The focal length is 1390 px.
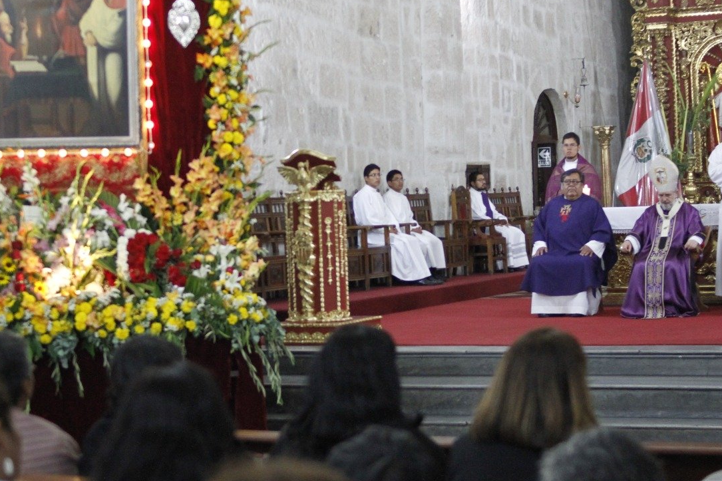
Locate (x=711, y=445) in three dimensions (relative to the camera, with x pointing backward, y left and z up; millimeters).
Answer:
(-4644, -1149, -673)

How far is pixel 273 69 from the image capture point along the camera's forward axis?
12.5 m

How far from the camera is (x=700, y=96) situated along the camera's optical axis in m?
19.5

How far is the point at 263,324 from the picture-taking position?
737cm

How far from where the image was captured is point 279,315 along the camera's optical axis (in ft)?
33.5

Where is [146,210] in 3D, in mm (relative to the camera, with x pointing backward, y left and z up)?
(-7467, 1162, 161)

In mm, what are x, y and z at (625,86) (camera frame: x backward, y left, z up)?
(-21763, -4111, 2396)

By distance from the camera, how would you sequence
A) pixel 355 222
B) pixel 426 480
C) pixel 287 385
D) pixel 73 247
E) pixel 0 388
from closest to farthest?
pixel 426 480
pixel 0 388
pixel 73 247
pixel 287 385
pixel 355 222

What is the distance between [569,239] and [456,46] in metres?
5.68

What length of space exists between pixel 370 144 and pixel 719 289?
14.5 ft

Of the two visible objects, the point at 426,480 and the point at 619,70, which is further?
the point at 619,70

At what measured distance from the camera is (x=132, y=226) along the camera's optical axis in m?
7.17

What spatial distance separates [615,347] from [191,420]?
6.19 metres

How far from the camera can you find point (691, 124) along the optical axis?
17.3 m

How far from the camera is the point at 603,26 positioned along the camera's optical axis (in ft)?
68.6

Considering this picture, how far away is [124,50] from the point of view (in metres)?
7.55

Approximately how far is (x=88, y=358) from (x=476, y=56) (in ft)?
34.2

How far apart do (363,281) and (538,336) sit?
31.8 feet

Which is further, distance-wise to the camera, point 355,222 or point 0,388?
point 355,222

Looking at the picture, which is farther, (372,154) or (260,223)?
(372,154)

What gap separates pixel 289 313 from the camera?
359 inches

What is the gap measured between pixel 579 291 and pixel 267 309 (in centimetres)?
392

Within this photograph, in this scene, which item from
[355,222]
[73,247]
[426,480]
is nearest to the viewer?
[426,480]
